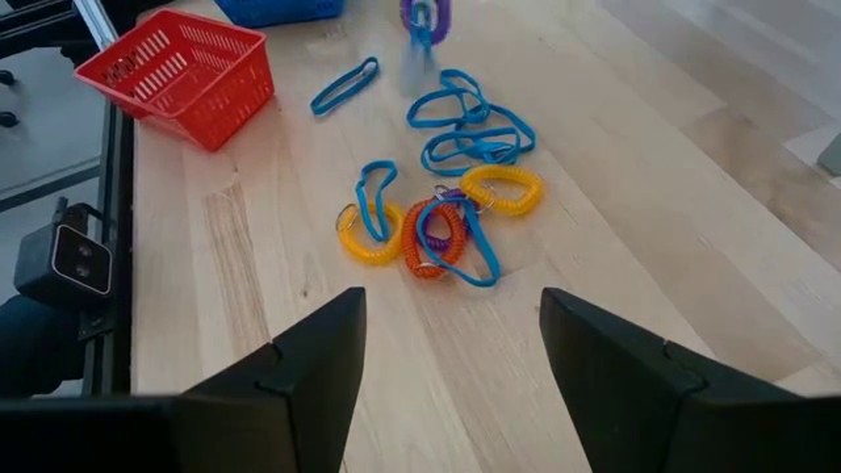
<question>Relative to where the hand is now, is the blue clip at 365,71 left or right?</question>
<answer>left</answer>
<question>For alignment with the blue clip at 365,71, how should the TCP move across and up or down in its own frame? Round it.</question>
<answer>left 6 centimeters, up 6 centimeters</answer>
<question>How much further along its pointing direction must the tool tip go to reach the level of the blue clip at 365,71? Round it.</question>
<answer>approx. 35 centimeters</answer>
